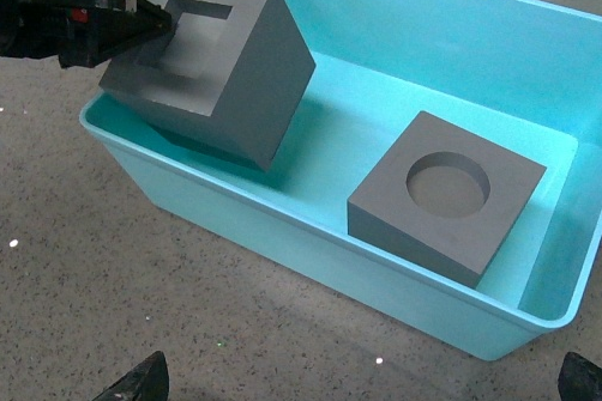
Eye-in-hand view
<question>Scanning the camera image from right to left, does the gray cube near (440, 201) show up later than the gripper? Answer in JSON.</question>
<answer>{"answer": "no"}</answer>
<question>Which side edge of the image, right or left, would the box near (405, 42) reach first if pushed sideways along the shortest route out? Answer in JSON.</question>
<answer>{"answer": "right"}</answer>
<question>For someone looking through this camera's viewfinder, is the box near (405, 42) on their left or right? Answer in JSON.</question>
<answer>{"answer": "right"}</answer>
